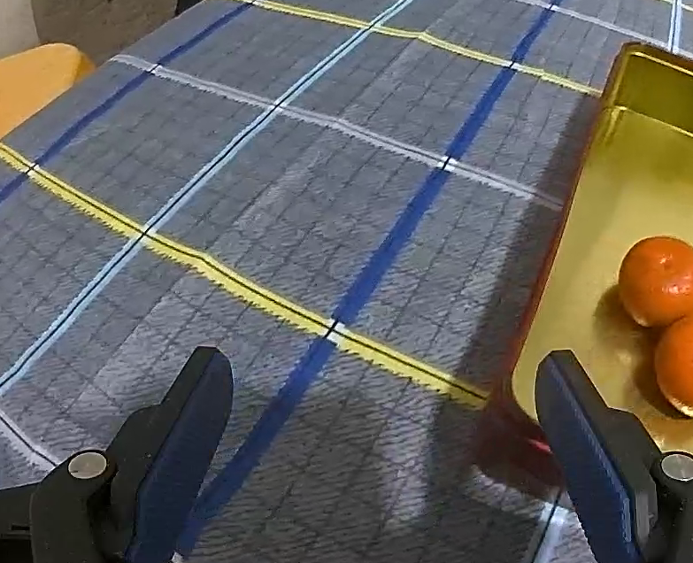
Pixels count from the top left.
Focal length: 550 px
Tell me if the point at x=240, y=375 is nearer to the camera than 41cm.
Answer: Yes.
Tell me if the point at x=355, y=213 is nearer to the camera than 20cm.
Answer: No.
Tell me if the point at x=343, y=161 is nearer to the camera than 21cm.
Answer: No.
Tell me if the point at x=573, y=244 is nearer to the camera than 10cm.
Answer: No.
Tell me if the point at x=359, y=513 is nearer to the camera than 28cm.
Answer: Yes.
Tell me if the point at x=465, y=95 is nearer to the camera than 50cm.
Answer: Yes.
